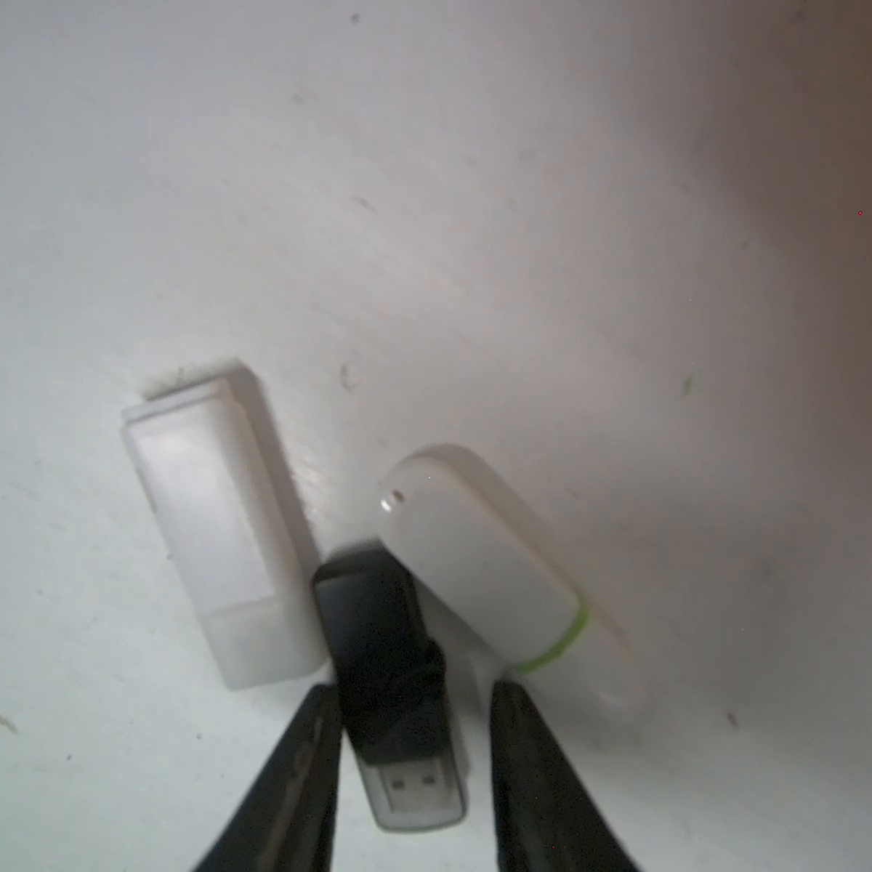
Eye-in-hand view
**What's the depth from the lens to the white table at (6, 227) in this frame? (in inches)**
3.0 in.

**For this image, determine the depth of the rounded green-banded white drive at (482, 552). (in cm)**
8.3 cm.

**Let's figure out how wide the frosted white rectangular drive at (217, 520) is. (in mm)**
21 mm.

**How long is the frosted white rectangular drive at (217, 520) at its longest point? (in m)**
0.053 m.

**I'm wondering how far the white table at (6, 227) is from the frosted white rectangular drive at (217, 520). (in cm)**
5.3 cm.

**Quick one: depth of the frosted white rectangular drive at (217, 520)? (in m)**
0.082 m.

